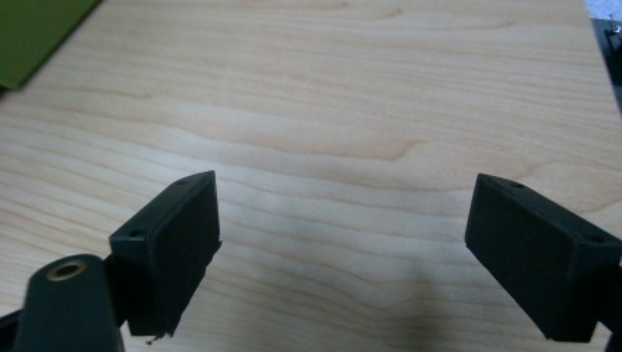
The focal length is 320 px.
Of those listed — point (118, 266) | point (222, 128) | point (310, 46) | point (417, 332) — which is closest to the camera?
point (118, 266)

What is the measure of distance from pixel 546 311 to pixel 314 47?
15.7 cm

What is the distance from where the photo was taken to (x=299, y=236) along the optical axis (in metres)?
0.124

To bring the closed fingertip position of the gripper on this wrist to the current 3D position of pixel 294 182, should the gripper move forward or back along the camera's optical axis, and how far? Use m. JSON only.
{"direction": "forward", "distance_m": 0.023}

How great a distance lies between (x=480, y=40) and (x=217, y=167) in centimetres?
15.8

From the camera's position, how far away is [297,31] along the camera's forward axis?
0.185 metres

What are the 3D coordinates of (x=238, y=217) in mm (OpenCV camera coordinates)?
(-29, 17, 128)

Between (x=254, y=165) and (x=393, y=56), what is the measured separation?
0.319 ft

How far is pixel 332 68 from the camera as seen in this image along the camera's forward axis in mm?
169

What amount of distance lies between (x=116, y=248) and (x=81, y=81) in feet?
0.504

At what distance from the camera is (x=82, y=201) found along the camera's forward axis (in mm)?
134

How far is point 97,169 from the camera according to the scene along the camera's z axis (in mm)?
142

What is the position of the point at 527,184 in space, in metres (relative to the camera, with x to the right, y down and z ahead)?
(0.090, 0.004, 0.132)

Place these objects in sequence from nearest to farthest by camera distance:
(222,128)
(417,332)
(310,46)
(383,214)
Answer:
(417,332)
(383,214)
(222,128)
(310,46)

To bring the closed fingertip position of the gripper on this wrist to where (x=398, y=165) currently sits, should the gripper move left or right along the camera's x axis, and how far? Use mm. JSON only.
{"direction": "right", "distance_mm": 29}

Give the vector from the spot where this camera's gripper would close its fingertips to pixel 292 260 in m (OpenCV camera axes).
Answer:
(-0.016, 0.025, 0.007)

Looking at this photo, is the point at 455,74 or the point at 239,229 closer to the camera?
the point at 239,229

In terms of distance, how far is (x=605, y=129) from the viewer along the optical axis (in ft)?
0.474

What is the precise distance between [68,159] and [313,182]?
0.371ft

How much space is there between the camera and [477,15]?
187mm

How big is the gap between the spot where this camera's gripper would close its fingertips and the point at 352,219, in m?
0.019

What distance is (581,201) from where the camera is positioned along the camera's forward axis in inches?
5.02

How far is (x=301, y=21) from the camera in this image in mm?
189

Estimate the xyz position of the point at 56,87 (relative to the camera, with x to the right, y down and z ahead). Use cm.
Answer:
(-13.5, -4.7, 16.8)

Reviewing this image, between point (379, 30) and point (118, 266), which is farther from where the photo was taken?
point (379, 30)
